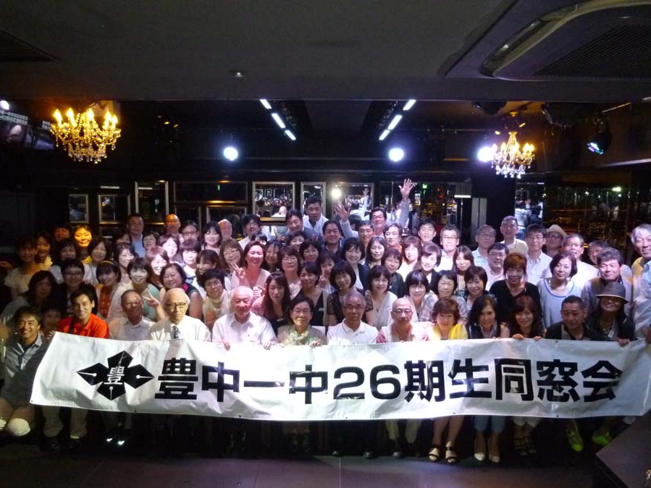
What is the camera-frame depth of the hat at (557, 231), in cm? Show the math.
Opposite edges: (546, 229), (566, 236)
Actual size across the view ≈ 23.6 cm
Size in the image = √((566 - 546)² + (236 - 229)²) = 21 px
Focal length ≈ 540 px
Distance from the camera = focal length × actual size / size in the image = 540 × 23.6 / 21 = 606.9 cm
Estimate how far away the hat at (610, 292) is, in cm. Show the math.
Opposite edges: (596, 296), (628, 300)
Actual size across the view ≈ 25.3 cm
Size in the image = √((628 - 596)² + (300 - 296)²) = 32 px
Distance from the camera = focal length × actual size / size in the image = 540 × 25.3 / 32 = 426.9 cm
